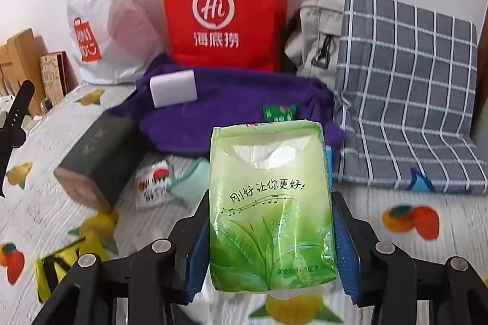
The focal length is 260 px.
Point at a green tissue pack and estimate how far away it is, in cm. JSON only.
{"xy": [271, 237], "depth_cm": 9.5}
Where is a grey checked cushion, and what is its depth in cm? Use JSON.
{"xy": [407, 61], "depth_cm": 36.9}
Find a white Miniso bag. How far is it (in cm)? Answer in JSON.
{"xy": [114, 38], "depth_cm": 41.7}
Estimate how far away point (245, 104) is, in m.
0.451
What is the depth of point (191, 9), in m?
0.440
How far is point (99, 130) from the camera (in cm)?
29.8
